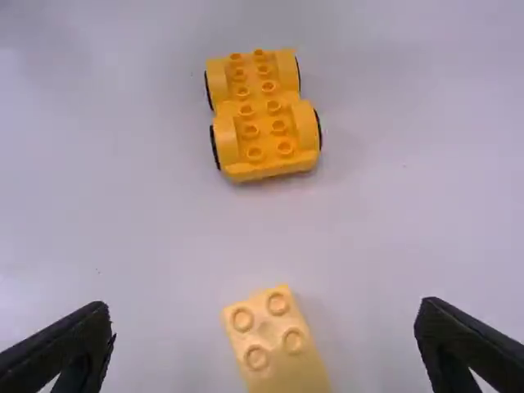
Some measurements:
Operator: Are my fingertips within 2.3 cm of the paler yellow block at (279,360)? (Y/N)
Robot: N
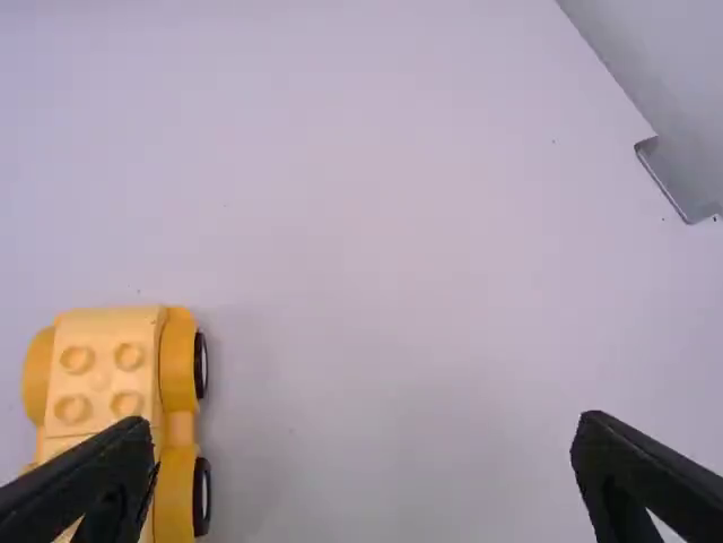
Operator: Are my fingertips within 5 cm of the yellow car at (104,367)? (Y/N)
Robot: N
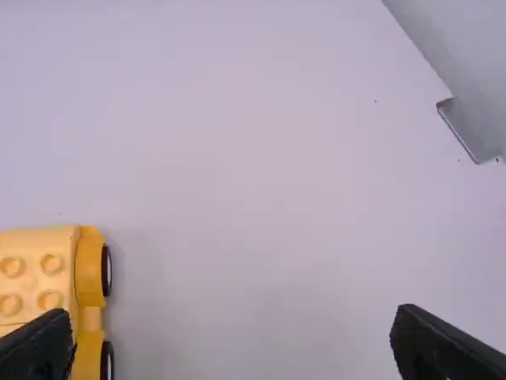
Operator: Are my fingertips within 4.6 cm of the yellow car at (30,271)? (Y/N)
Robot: N
